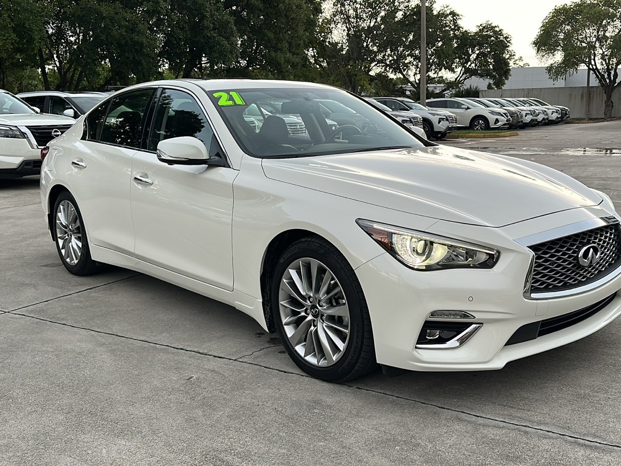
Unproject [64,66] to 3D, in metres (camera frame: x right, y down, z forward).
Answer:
(-11.53, -7.83, 34.39)

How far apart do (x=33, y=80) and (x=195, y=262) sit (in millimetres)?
49770

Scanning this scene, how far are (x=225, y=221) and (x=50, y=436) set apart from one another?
1524 millimetres

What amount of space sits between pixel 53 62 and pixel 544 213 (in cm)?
3104

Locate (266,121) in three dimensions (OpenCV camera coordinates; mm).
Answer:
(-279, -705, 4605)

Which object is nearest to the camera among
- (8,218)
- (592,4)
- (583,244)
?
(583,244)

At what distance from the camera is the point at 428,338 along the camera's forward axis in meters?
3.40

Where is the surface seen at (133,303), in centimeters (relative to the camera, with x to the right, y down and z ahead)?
(-129, 51, 534)

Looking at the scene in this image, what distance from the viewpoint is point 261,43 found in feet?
114

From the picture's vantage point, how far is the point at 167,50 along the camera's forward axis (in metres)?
30.5

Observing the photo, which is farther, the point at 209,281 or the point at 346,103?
the point at 346,103

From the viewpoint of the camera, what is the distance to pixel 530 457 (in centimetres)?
295

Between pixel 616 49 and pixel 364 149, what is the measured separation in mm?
47883

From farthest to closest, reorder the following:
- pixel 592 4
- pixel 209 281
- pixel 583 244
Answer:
pixel 592 4, pixel 209 281, pixel 583 244

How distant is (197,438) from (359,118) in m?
2.69

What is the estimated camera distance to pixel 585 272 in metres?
3.63

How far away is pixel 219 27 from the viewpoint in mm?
30999

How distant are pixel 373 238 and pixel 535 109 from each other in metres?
38.6

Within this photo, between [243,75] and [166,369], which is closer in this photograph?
[166,369]

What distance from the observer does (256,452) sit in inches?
121

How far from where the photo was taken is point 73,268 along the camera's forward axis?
6127 mm

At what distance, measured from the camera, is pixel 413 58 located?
48.3 metres
